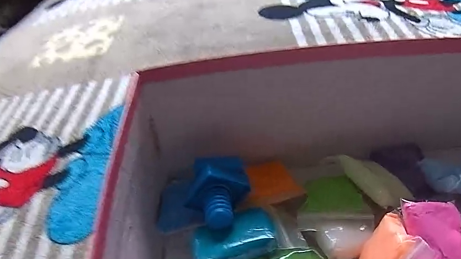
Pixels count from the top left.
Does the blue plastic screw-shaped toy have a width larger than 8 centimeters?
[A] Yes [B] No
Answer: [B]
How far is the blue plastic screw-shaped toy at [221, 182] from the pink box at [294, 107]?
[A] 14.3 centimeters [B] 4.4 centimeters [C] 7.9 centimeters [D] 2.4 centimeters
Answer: [C]
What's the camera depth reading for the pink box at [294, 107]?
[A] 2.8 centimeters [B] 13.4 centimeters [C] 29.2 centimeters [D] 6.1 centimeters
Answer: [C]
